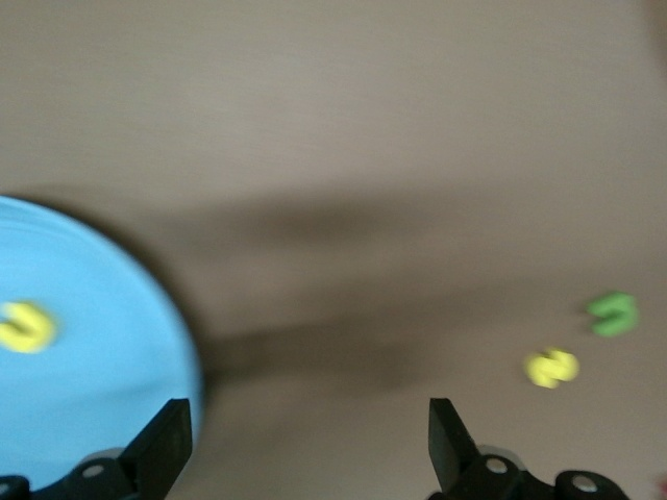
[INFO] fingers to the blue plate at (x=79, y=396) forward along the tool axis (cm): 5.3
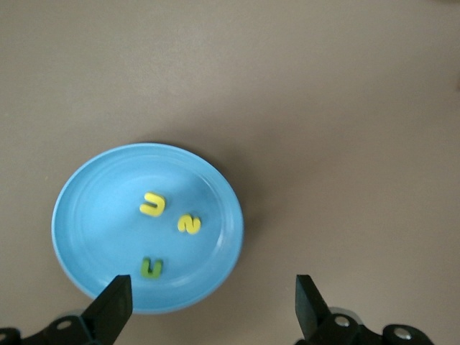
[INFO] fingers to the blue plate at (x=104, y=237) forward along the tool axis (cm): 14.2
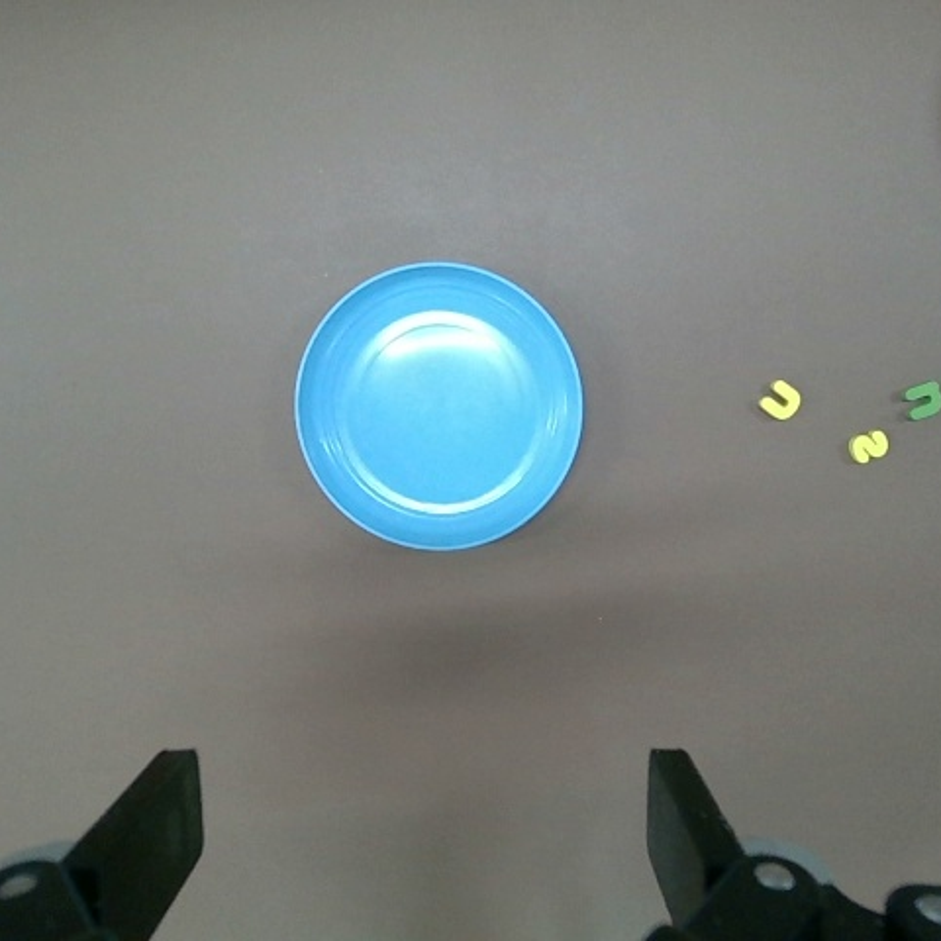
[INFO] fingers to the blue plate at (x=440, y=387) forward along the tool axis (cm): 38.1
